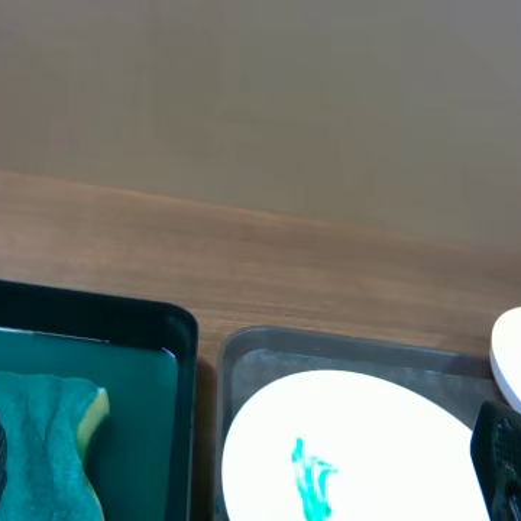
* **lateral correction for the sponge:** left
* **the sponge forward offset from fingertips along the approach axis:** 12.0 centimetres
